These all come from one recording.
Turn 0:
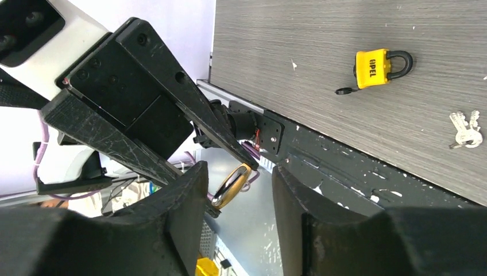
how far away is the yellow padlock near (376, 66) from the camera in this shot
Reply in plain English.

The depth of the yellow padlock near (376, 66) is 31.4 centimeters.

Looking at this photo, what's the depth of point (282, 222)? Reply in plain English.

Along the camera's viewing axis, point (282, 222) is 11.3 centimeters out.

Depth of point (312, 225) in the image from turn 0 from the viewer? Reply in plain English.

The distance between the lens and point (312, 225) in the image from turn 0 is 6.5 centimeters.

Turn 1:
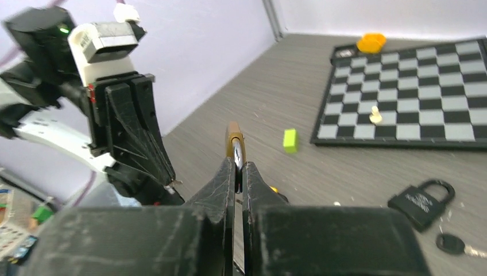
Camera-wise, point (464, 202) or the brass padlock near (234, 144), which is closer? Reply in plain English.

In this photo, of point (464, 202) and the brass padlock near (234, 144), the one closer to the camera is the brass padlock near (234, 144).

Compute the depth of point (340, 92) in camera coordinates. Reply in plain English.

The camera's distance to point (340, 92) comes out to 59.5 centimeters.

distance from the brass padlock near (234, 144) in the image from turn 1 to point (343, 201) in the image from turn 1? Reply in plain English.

The segment joining the brass padlock near (234, 144) in the image from turn 1 and point (343, 201) in the image from turn 1 has a length of 34.6 centimeters.

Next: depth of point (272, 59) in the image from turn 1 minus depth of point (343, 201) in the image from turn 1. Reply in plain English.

Compared with point (343, 201) in the image from turn 1, point (272, 59) in the image from turn 1 is farther from the lens by 46.5 centimeters.

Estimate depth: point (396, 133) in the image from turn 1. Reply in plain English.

Measured from the camera, point (396, 133) in the image from turn 1 is 45.6 centimeters away.

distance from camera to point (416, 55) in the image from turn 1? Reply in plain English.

Point (416, 55) in the image from turn 1 sits 57.9 centimeters from the camera.

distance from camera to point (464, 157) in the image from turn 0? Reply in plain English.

Looking through the camera, point (464, 157) in the image from turn 0 is about 27.4 centimeters away.

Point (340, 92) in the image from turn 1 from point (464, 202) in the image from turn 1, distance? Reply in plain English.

The distance of point (340, 92) in the image from turn 1 from point (464, 202) in the image from turn 1 is about 32.6 centimeters.

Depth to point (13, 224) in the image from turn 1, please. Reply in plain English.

Relative to the camera, point (13, 224) in the image from turn 1 sits at a depth of 69.8 centimeters.

